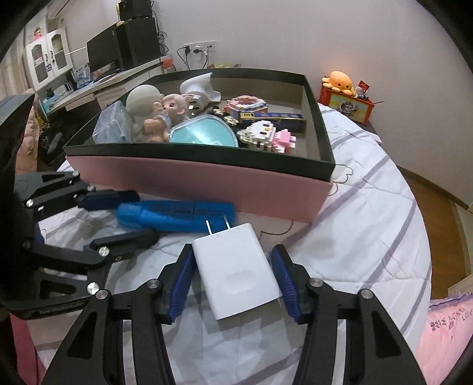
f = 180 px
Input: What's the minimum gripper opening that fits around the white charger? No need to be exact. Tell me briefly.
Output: Somewhere near 0.04 meters.
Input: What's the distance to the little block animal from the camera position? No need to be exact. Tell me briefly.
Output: Somewhere near 0.16 meters.
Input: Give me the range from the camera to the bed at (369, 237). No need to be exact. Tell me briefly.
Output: Around 0.12 meters.
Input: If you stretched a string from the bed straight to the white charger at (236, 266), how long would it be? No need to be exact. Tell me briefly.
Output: Roughly 0.11 meters.
